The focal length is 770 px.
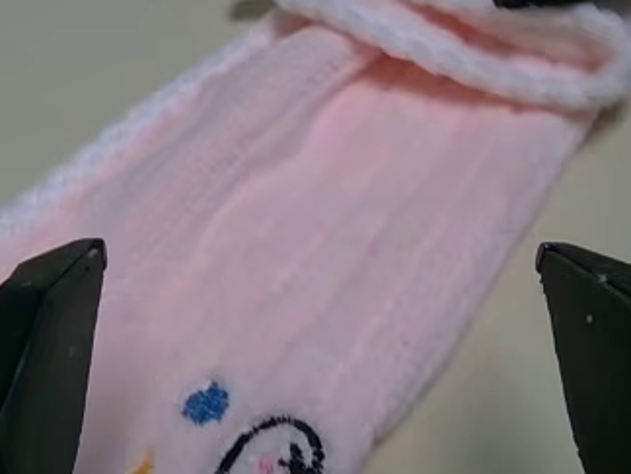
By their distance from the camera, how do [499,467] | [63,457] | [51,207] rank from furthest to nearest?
[51,207]
[499,467]
[63,457]

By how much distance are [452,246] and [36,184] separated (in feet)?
0.401

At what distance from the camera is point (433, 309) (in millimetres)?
178

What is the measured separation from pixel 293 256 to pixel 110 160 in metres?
0.064

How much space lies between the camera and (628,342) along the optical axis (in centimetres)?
9.5

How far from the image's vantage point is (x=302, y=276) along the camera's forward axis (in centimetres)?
18.6

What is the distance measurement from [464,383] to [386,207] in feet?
0.156

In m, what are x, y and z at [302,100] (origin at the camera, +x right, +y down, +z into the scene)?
(-0.004, -0.039, 0.220)

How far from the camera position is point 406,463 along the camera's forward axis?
0.529 feet

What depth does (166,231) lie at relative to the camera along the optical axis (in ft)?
0.651

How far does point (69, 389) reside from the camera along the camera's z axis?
0.101 metres

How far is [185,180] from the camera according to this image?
0.683ft

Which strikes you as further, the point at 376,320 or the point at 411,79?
the point at 411,79

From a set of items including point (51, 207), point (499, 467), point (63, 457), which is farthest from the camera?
point (51, 207)

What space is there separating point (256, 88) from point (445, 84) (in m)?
0.054

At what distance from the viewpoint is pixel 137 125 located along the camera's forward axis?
0.220 metres

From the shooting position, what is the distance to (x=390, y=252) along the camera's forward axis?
18.7 cm

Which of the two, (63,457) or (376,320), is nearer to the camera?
(63,457)

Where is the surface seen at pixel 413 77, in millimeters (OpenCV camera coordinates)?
(28, -46, 222)

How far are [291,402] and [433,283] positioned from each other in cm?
4.4

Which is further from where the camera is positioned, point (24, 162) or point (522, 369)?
point (24, 162)

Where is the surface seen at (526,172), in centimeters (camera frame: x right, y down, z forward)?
(5.4, -1.7, 20.4)
